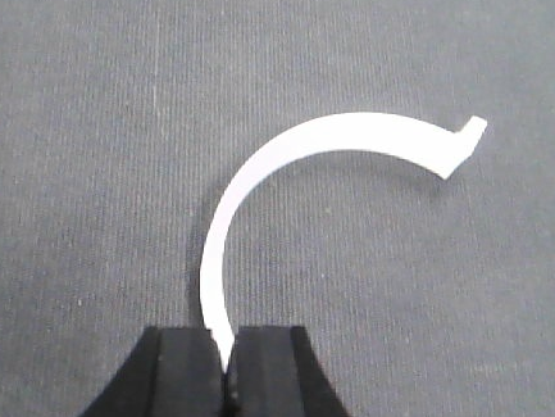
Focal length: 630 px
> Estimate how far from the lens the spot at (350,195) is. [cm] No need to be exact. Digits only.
32
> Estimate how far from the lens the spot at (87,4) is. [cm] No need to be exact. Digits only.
32
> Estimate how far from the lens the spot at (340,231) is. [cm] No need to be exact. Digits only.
31
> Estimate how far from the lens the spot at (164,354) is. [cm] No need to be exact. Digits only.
10
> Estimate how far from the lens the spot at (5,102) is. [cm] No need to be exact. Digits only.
30
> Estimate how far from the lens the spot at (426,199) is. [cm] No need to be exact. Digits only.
33
